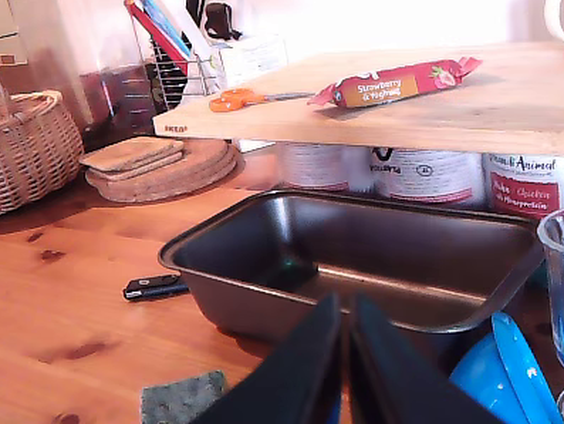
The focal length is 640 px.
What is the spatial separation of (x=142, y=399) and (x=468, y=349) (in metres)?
0.203

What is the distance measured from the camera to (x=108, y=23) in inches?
46.65

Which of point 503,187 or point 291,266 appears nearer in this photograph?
point 503,187

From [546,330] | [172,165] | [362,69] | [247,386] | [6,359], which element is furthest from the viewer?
[172,165]

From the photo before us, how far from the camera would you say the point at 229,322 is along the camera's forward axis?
0.507m

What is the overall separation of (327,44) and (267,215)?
1.810ft

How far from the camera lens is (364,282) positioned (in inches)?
23.44

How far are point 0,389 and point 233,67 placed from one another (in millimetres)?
723

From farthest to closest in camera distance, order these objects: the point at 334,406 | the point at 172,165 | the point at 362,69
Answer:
the point at 172,165 > the point at 362,69 > the point at 334,406

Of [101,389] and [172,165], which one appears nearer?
[101,389]

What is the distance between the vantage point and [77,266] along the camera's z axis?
708 mm

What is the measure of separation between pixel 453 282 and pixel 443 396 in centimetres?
46.7

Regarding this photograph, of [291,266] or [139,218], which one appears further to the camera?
[139,218]

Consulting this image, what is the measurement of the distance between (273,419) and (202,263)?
0.470 metres

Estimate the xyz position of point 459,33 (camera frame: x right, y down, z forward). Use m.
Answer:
(0.268, -0.270, 0.947)

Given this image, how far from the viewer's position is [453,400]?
8.8 cm

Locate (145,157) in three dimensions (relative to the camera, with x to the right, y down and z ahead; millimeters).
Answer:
(-200, -81, 967)

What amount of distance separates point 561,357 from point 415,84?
295 mm

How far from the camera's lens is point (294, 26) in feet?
3.709

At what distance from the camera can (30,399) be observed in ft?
1.617

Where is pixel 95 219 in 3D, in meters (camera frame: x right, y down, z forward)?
(-0.235, 0.009, 0.847)

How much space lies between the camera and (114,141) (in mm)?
1231

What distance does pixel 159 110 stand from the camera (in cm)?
125.9
